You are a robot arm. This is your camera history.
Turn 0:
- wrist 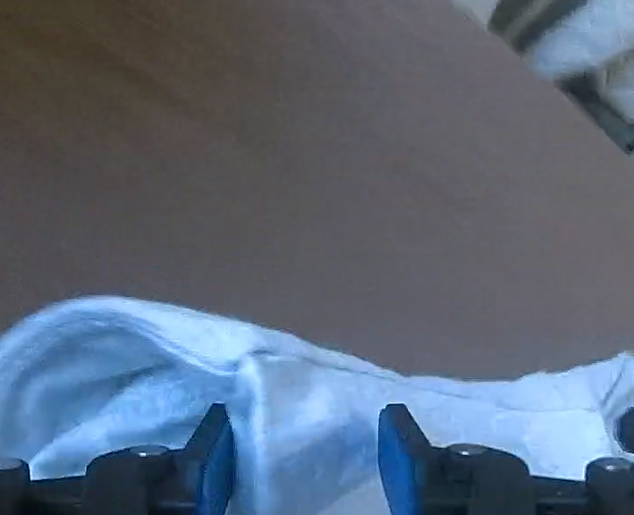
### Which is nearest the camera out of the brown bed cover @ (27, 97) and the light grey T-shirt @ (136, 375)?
The light grey T-shirt.

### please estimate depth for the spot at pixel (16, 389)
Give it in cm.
13.6cm.

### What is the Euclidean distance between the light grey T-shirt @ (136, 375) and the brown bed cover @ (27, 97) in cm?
11.4cm.

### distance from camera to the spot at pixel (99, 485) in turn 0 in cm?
8.8cm.

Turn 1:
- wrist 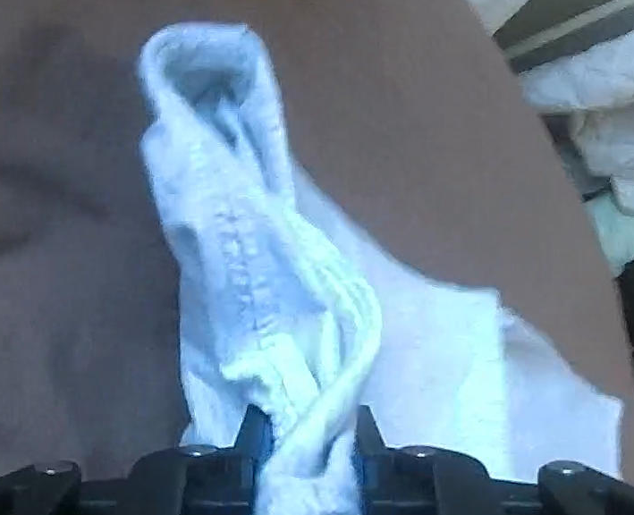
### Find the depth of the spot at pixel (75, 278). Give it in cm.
16.4cm.

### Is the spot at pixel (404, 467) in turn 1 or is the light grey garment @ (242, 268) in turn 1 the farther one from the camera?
The light grey garment @ (242, 268) in turn 1.

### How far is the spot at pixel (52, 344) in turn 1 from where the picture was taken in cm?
15.0cm.

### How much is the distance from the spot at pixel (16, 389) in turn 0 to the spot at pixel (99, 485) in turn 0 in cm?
6.0cm.

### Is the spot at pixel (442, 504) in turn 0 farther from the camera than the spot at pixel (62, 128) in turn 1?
No.

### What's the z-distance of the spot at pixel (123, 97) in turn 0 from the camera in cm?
24.1cm.

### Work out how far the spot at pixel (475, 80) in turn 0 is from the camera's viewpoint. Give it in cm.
51.9cm.

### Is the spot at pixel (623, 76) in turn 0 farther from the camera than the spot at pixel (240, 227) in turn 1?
Yes.

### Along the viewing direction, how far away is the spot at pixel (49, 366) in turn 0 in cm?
14.1cm.

